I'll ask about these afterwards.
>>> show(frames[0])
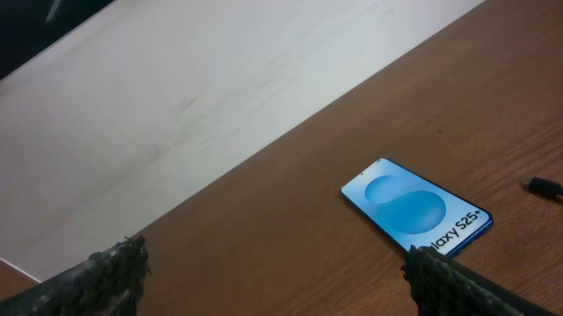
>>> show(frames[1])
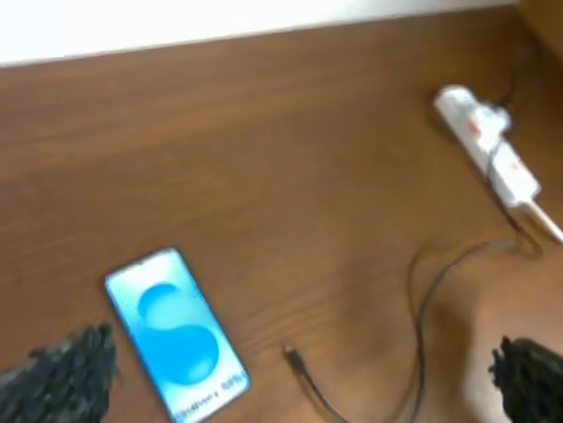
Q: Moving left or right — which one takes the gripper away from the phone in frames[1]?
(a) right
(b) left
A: a
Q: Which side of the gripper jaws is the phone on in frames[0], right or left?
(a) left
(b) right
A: b
